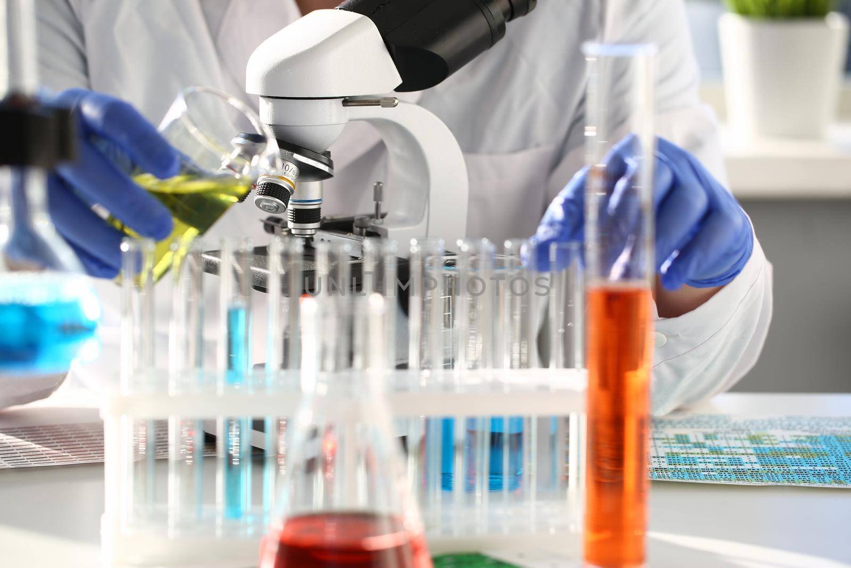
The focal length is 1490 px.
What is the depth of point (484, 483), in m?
0.819
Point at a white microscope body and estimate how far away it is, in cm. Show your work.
Location: (340, 95)
Edge pixels: (275, 35), (457, 238)
Span in the image = √((457 − 275)² + (238 − 35)²) = 273 px
Real span ≈ 17.4 cm
Distance from the camera = focal length × real span ÷ span in the image = 1490 × 17.4 ÷ 273 = 95.0 cm
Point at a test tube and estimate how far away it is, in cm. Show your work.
Location: (184, 384)
Edge pixels: (181, 525), (189, 244)
Span in the image = √((189 − 181)² + (525 − 244)²) = 281 px
Real span ≈ 15.5 cm
Distance from the camera = focal length × real span ÷ span in the image = 1490 × 15.5 ÷ 281 = 82.2 cm
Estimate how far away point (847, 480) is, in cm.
94.1
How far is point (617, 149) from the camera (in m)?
0.721
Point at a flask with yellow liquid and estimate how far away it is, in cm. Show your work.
Location: (207, 165)
Edge pixels: (154, 278), (239, 100)
Span in the image = √((239 − 154)² + (278 − 100)²) = 197 px
Real span ≈ 11.4 cm
Distance from the camera = focal length × real span ÷ span in the image = 1490 × 11.4 ÷ 197 = 86.2 cm
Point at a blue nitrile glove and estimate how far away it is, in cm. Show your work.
Location: (679, 215)
Edge pixels: (560, 193), (752, 238)
Span in the image = √((752 − 560)² + (238 − 193)²) = 197 px
Real span ≈ 11.7 cm
Distance from the camera = focal length × real span ÷ span in the image = 1490 × 11.7 ÷ 197 = 88.5 cm
